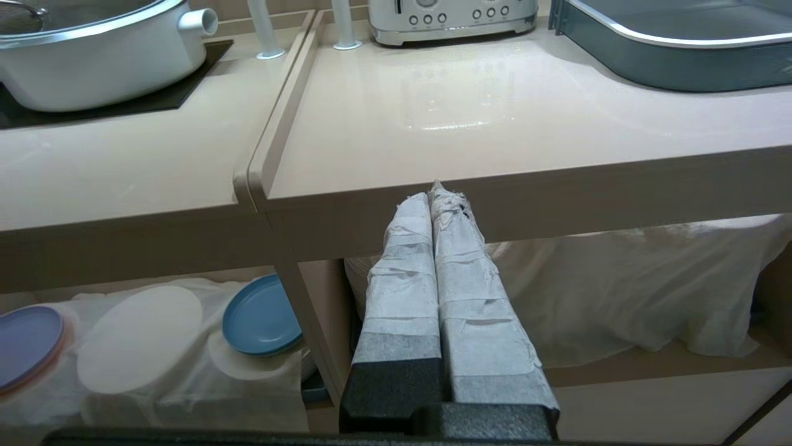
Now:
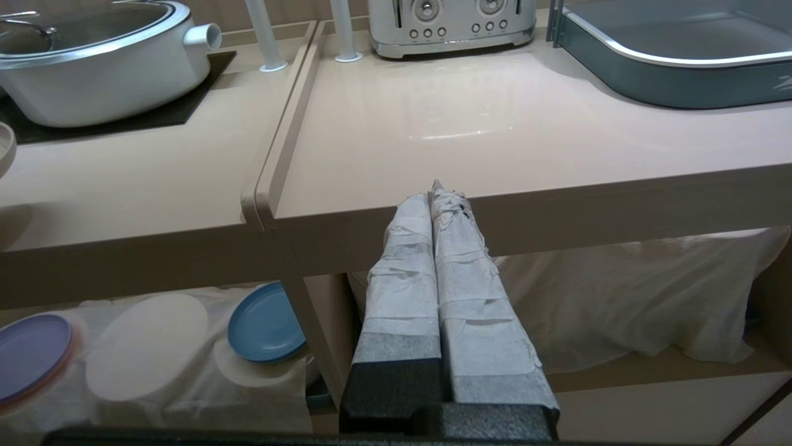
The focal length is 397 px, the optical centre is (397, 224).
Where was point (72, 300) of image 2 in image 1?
[65, 287]
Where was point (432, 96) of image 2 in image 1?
[432, 81]
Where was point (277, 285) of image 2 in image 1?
[273, 277]
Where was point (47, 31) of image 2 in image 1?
[37, 12]
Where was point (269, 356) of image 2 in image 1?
[264, 349]
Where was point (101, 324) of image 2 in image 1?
[94, 316]
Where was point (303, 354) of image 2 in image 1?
[299, 346]
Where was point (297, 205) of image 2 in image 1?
[292, 186]
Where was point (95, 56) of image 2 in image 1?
[87, 37]
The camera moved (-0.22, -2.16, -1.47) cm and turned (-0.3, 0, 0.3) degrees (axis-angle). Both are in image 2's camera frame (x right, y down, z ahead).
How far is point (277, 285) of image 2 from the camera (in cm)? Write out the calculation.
Match in image 1: (273, 277)
Lens distortion: small
Without the rotation = (273, 277) rotated by (0.3, 0, -0.3) degrees = (273, 276)
Shift in y = 276 - 285 = -9 px, too small to triangulate
Depth by eye: about 85.6 cm
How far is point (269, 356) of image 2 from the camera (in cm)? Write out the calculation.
Match in image 1: (264, 349)
Lens distortion: small
Without the rotation = (264, 349) rotated by (0.3, 0, -0.3) degrees = (265, 347)
Shift in y = 347 - 356 = -9 px, too small to triangulate
Depth by eye: about 74.8 cm
